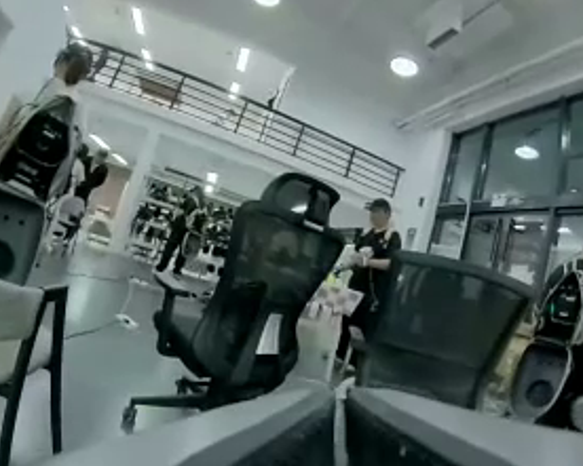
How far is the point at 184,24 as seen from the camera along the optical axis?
579.0 cm

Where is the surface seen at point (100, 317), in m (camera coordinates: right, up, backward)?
(-1.529, -0.663, -2.365)

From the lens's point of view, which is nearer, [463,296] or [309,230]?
[463,296]

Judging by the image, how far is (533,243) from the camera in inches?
155.60

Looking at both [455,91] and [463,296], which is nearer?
[463,296]

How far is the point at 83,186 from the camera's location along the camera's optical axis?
15.286ft

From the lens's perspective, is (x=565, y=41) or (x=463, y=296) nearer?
(x=463, y=296)

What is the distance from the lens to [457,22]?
3.809 metres

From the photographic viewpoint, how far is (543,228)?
382.3 centimetres

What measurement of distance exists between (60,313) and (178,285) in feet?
1.780

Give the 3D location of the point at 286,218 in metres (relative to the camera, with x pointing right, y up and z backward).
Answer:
(-0.020, 0.052, -1.131)

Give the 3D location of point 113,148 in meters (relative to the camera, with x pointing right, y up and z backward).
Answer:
(-3.431, 1.591, -5.735)

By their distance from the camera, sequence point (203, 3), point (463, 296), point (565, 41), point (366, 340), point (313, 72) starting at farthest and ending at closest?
point (313, 72)
point (203, 3)
point (565, 41)
point (366, 340)
point (463, 296)

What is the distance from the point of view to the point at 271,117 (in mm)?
6503

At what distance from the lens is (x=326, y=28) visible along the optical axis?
18.677 feet

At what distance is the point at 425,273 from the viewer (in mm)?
914

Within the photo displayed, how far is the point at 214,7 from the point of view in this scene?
18.695 feet

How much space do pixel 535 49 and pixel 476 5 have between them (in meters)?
1.311

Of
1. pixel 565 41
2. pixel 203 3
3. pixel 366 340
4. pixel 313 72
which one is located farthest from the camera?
pixel 313 72

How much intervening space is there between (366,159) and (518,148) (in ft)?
10.592

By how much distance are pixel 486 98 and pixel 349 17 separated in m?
3.036

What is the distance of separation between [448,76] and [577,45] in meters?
2.830

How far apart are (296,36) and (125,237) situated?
5217 mm
